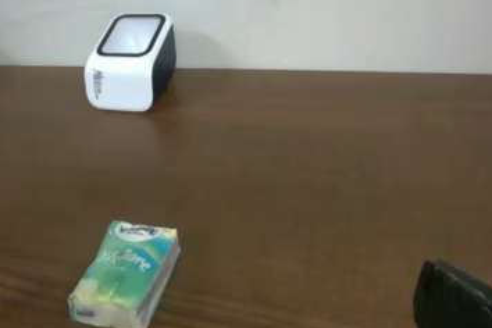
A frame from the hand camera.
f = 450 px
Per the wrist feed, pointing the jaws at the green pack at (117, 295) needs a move down.
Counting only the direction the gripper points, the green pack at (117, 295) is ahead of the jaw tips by 13.4 centimetres.
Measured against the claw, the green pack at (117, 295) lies left.
